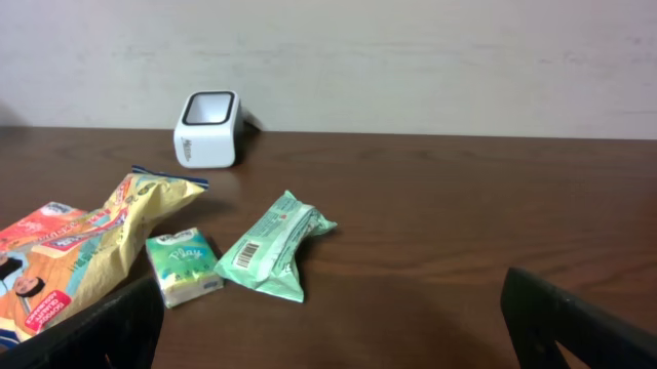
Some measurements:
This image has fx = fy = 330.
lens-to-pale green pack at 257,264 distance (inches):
11.5
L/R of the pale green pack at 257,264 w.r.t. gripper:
left
